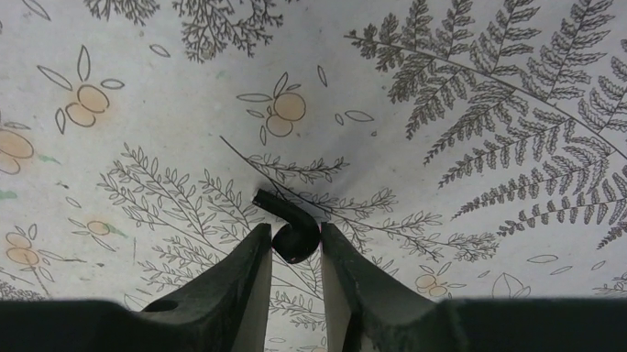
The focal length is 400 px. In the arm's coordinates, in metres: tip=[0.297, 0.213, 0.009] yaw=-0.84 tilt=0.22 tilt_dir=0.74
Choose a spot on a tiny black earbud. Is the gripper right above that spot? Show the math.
Tiny black earbud: pixel (292, 240)
Going straight down, the gripper lands at: (295, 231)
Error right in the picture ≈ -0.001 m
Error up in the picture ≈ -0.001 m
Picture right, in the arm's axes = (cos(yaw), sin(yaw)) = (cos(-0.84), sin(-0.84)) = (0.667, -0.745)
Picture up, in the arm's axes = (-sin(yaw), cos(yaw)) = (0.745, 0.667)
Move = error right × picture right + error up × picture up = -0.001 × (0.667, -0.745) + (-0.001) × (0.745, 0.667) = (-0.001, 0.000) m
Goal = tip + move = (0.297, 0.213) + (-0.001, 0.000) = (0.296, 0.213) m
Distance to move = √((-0.001)² + 0.000²) = 0.001 m
Lined up (within 0.02 m)? 0.001 < 0.02, so yes
